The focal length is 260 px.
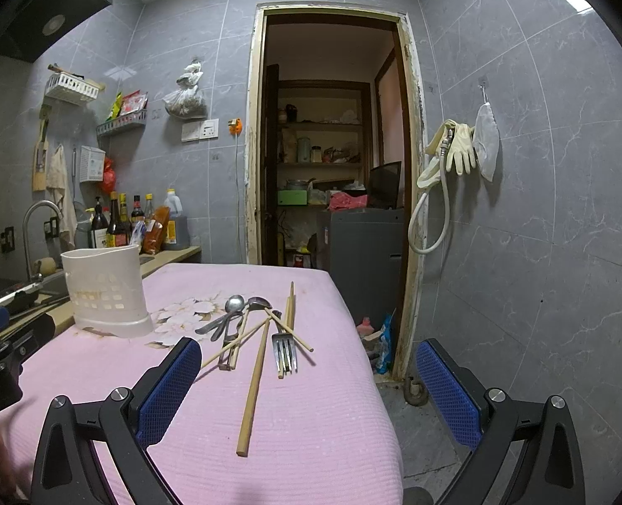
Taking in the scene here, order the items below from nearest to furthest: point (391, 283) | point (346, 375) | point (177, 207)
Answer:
point (346, 375), point (177, 207), point (391, 283)

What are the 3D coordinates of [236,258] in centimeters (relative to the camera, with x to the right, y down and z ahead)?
(-30.5, 2.1, 101.6)

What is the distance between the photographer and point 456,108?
2.527 feet

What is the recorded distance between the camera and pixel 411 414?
91.0cm

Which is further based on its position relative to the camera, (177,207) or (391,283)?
(391,283)

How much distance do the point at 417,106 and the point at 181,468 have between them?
1.248 metres

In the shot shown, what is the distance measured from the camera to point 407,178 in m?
1.064

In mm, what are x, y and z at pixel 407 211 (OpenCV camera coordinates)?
(433, -185, 1087)

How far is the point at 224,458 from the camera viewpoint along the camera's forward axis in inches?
5.27

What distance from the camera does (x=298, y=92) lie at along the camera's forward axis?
202.6cm

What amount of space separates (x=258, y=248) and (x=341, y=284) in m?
0.560

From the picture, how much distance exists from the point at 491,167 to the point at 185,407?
0.862 m

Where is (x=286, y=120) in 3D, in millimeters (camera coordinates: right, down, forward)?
(-207, -1156, 2026)

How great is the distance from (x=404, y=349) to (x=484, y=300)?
0.549 m

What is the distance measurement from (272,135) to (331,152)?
559 millimetres

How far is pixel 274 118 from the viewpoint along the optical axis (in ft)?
6.019

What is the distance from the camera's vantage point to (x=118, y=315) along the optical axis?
0.908 ft

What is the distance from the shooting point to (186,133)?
89.3 centimetres

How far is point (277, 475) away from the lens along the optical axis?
125 millimetres

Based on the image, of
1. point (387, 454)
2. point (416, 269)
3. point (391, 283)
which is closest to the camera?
point (387, 454)

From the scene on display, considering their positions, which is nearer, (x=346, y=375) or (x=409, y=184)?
(x=346, y=375)

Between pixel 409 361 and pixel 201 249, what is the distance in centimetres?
110.2

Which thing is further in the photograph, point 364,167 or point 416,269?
point 364,167
